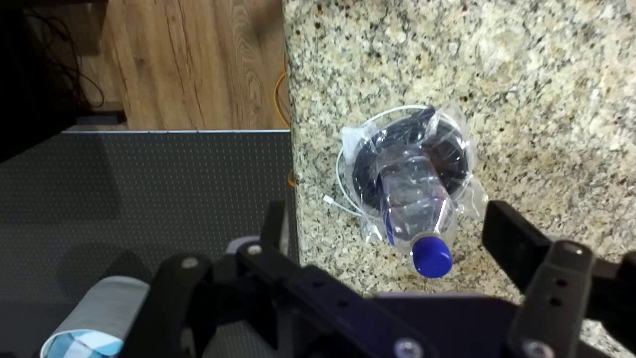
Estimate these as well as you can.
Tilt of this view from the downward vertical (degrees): 28 deg
